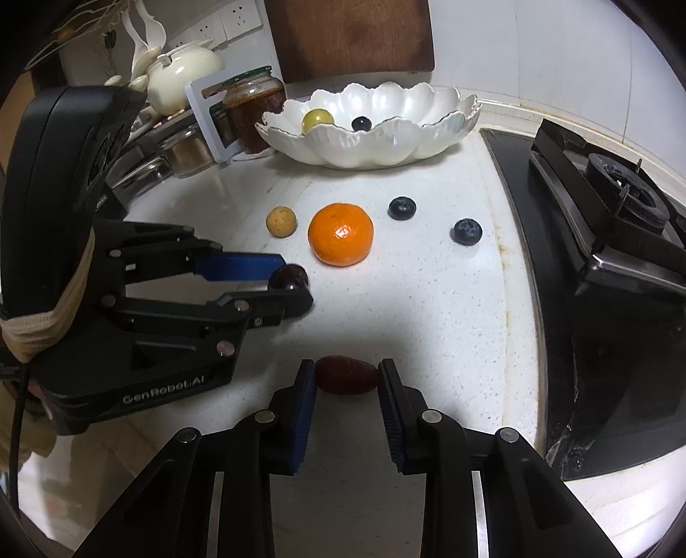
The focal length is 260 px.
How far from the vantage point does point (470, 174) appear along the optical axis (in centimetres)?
24.1

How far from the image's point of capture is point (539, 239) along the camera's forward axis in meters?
0.166

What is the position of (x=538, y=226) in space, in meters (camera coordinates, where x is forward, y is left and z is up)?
(0.175, -0.162, 0.057)

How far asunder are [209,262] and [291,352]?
71 mm

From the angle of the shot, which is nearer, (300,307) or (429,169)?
(300,307)

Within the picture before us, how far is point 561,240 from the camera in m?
0.162

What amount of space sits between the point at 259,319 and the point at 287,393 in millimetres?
44

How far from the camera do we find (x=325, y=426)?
122 millimetres

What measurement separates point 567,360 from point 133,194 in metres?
0.829

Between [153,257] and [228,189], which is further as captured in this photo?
[228,189]

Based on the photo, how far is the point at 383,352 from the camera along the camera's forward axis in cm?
14.2

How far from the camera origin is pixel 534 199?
198 mm

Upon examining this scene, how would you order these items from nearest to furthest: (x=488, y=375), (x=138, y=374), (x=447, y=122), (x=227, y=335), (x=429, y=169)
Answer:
(x=138, y=374) → (x=227, y=335) → (x=488, y=375) → (x=447, y=122) → (x=429, y=169)

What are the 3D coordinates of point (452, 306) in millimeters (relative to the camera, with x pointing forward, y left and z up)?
(151, -64, -7)

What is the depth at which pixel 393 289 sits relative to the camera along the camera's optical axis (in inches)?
6.55

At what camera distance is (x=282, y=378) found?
14.1 centimetres

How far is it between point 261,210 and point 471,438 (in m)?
0.265

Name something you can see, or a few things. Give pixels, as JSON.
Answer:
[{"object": "matt brown wooden board", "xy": [355, 39]}]
